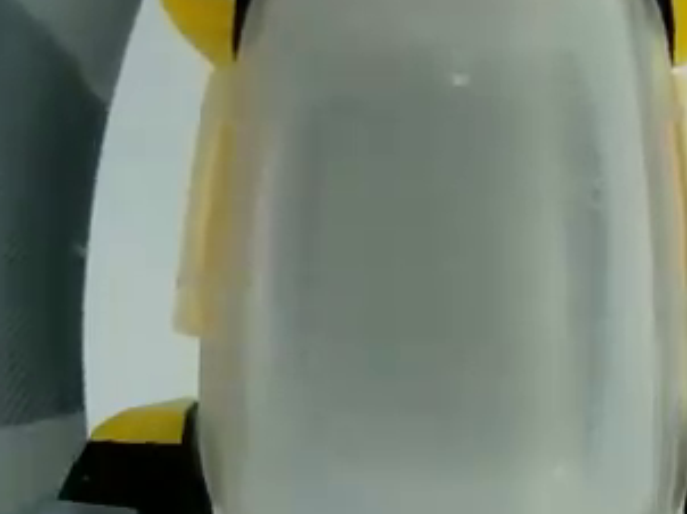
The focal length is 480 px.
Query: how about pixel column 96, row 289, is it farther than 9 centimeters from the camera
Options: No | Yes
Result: Yes
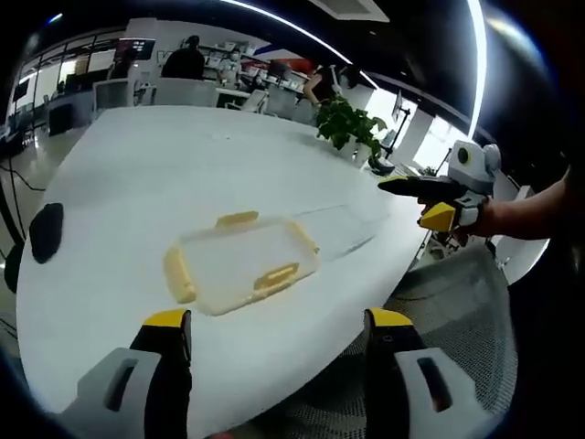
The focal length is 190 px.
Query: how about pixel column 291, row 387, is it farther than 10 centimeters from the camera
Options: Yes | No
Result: Yes
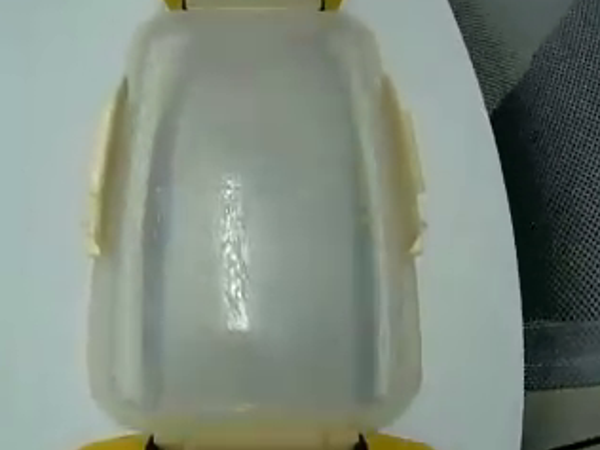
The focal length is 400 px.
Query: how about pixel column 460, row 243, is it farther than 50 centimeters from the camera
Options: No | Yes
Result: No
